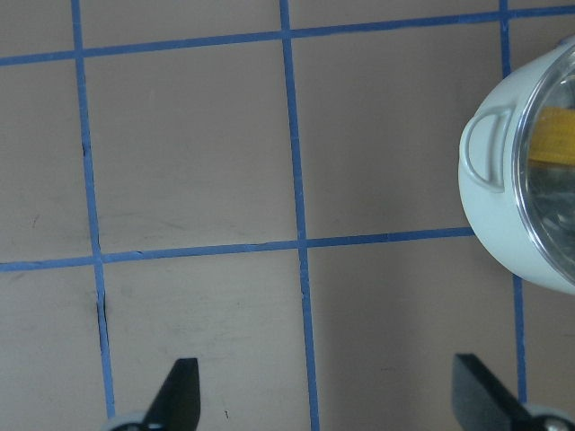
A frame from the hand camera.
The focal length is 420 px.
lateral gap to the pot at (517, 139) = 0.17 meters right.
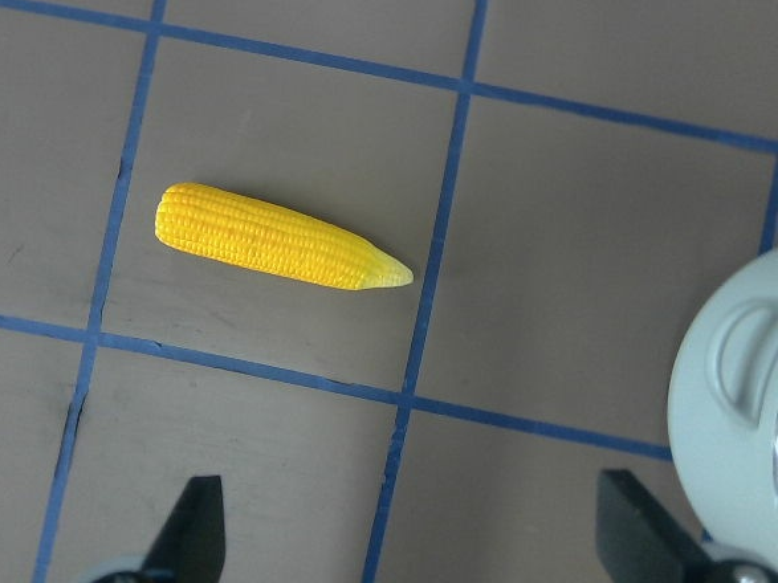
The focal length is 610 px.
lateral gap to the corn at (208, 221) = 0.11 meters left.
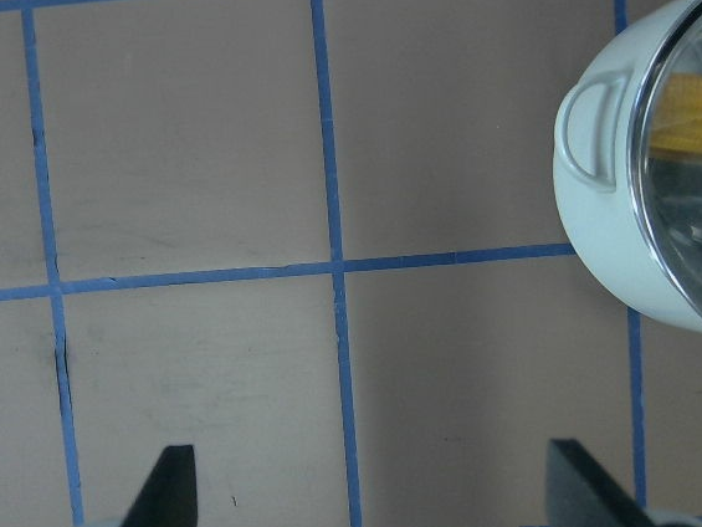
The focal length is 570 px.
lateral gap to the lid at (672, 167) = 0.24 meters right.
